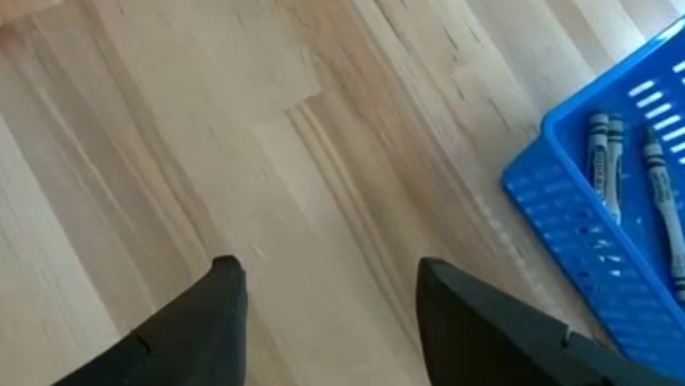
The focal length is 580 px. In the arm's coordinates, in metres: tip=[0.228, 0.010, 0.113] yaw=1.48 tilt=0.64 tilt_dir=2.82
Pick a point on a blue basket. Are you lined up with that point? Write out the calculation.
Blue basket: pixel (542, 195)
Spot straight below the gripper: (259, 312)
Offset right in the picture ≈ 0.117 m
Offset up in the picture ≈ 0.049 m
Picture right, in the arm's axes = (cos(yaw), sin(yaw)) = (cos(1.48), sin(1.48)) = (0.091, 0.996)
Picture up, in the arm's axes = (-sin(yaw), cos(yaw)) = (-0.996, 0.091)
Move = offset right × picture right + offset up × picture up = 0.117 × (0.091, 0.996) + 0.049 × (-0.996, 0.091) = (-0.038, 0.121) m
Target = tip + move = (0.228, 0.010) + (-0.038, 0.121) = (0.190, 0.131) m
Length of the move = √((-0.038)² + 0.121²) = 0.127 m
Lined up (within 0.02 m)? 0.127 ≥ 0.02, so no
